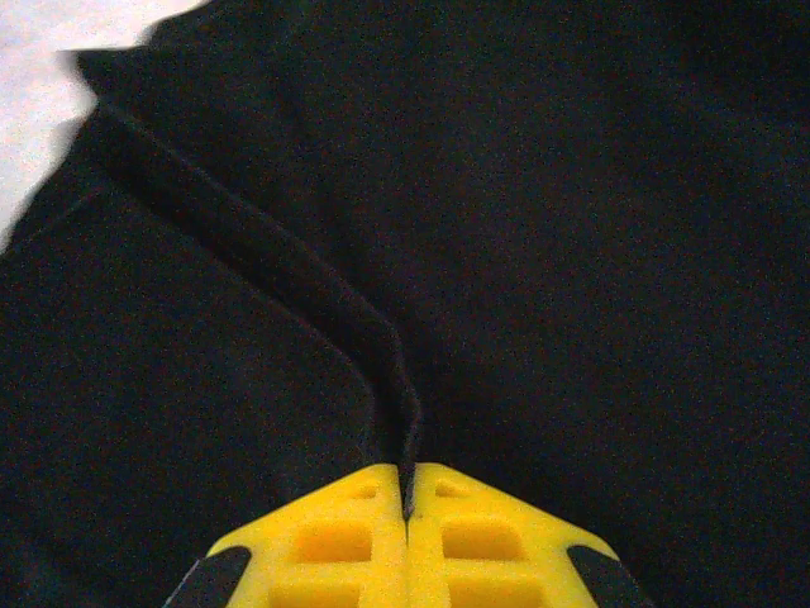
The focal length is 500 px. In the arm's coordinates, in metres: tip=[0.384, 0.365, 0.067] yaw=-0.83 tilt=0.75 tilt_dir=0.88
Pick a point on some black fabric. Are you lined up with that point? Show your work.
Black fabric: pixel (324, 222)
Where the gripper would land if it went straight down: (425, 481)
Offset right in the picture ≈ -0.029 m
Offset up in the picture ≈ 0.075 m
Picture right, in the arm's axes = (cos(yaw), sin(yaw)) = (cos(-0.83), sin(-0.83)) = (0.675, -0.738)
Picture up, in the arm's axes = (-sin(yaw), cos(yaw)) = (0.738, 0.675)
Move = offset right × picture right + offset up × picture up = -0.029 × (0.675, -0.738) + 0.075 × (0.738, 0.675) = (0.036, 0.072) m
Goal = tip + move = (0.384, 0.365) + (0.036, 0.072) = (0.420, 0.437) m
Length of the move = √(0.036² + 0.072²) = 0.080 m
Lined up (within 0.02 m)? 0.080 ≥ 0.02, so no
